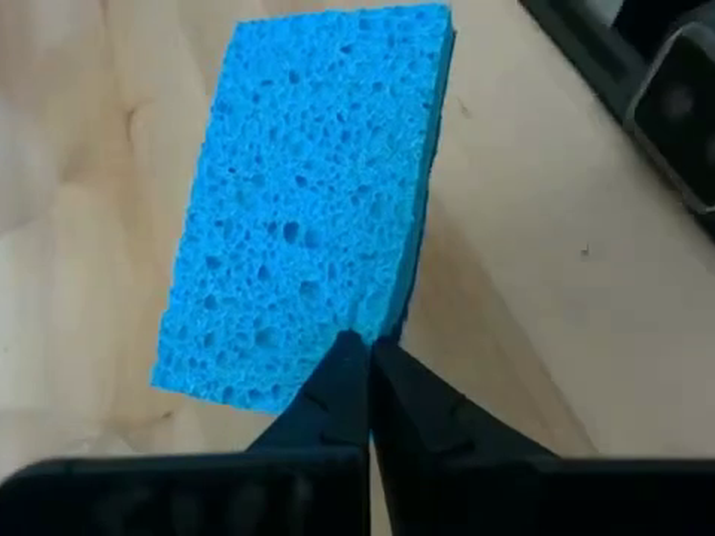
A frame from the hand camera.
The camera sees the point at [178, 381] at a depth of 4.7 inches.
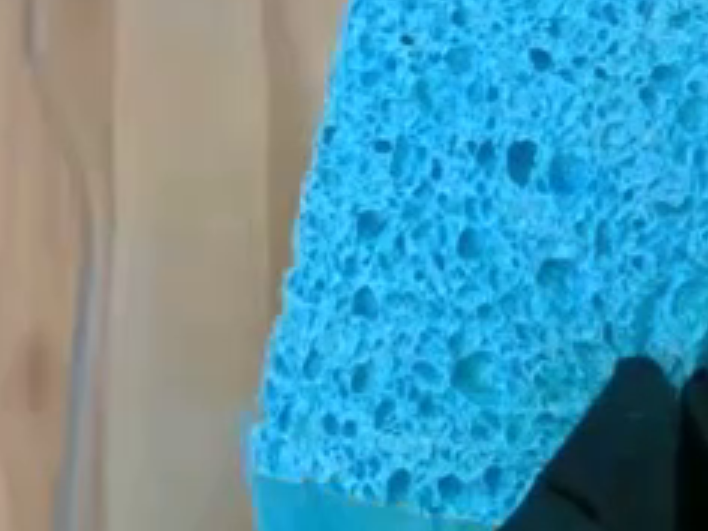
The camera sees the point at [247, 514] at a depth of 10.9 inches.
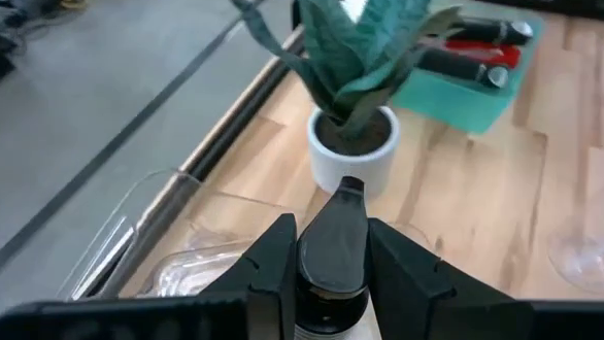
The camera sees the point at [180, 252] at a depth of 14.7 inches.
